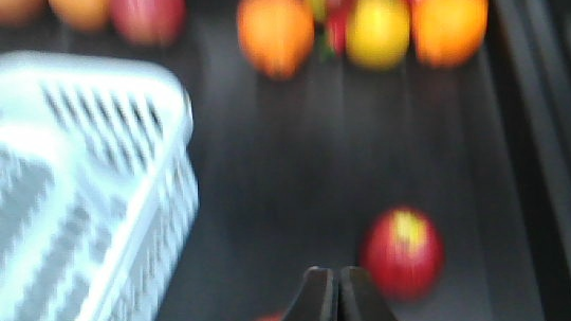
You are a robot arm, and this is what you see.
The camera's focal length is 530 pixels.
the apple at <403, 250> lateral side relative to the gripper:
right
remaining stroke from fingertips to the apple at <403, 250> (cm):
29
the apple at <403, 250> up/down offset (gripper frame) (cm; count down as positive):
15
